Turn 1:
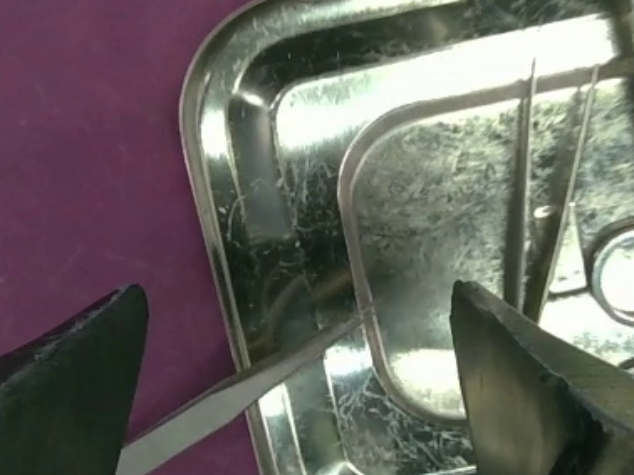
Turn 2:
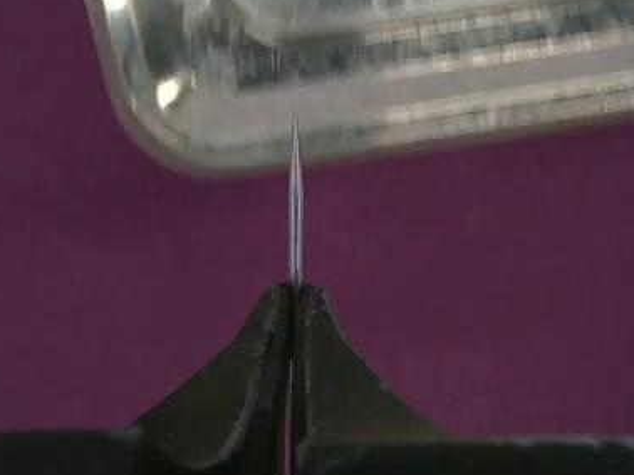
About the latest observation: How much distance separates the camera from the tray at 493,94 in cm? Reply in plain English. 20.2 cm.
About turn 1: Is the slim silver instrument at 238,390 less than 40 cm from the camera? yes
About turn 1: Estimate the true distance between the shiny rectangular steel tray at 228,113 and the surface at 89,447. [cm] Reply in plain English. Roughly 9.5 cm.
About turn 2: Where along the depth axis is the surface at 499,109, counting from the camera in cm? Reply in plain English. Looks like 20.4 cm.
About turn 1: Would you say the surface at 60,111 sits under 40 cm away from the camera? yes
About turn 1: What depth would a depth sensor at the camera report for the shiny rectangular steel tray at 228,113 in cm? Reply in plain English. About 17.7 cm from the camera.
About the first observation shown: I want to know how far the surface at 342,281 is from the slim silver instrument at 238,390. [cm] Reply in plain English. Estimated: 4.2 cm.
